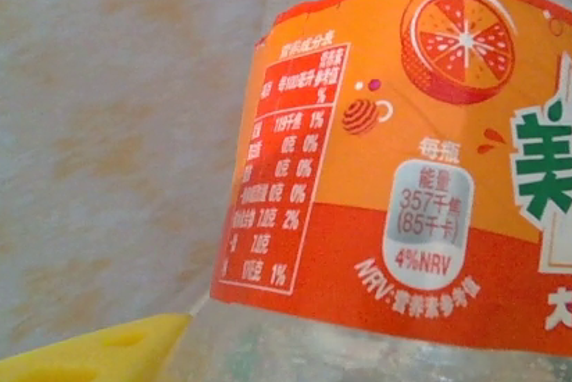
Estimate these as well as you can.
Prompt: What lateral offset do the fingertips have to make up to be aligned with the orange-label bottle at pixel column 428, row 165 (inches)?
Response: 0.3 to the right

